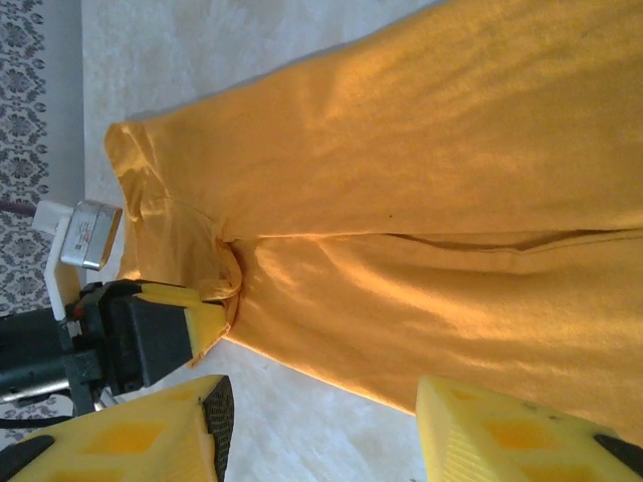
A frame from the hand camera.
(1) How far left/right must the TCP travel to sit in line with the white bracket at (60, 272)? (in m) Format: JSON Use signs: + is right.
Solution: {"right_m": -0.166}
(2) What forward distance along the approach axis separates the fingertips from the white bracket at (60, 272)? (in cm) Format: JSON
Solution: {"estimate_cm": 14.8}
